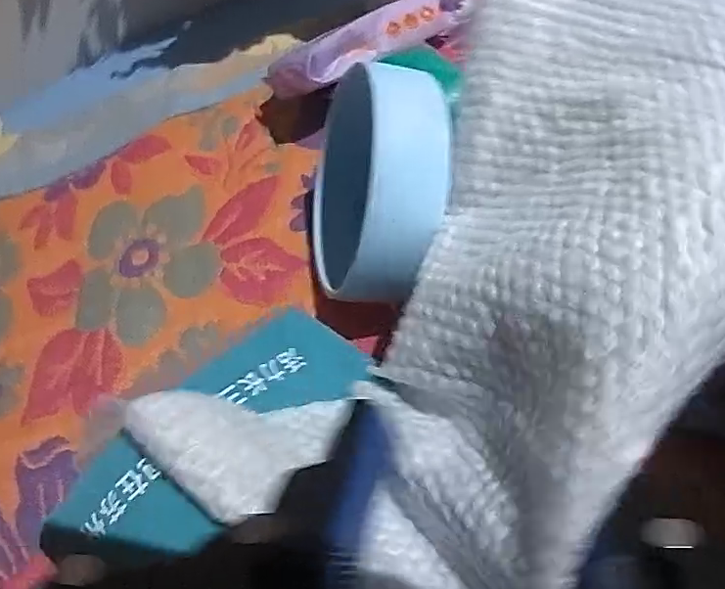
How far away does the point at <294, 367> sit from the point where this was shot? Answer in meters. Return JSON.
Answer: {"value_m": 0.136}
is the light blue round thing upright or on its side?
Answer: It's lying on its side, with its open end facing left.
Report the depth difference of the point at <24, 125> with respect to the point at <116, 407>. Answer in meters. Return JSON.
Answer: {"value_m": 0.165}
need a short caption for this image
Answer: White textured cloth at a gripper, over a bright floral-patterned surface.
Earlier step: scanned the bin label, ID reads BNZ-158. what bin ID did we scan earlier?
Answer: The bin ID scanned earlier was BNZ-158.
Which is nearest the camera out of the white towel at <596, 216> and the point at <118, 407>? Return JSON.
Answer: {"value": "white towel at <596, 216>"}
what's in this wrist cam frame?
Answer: A gripper at the bottom edge is by a white textured cloth, with a light blue cup-like object, a teal item with white Chinese characters and a lilac packet on a colourful floral surface.
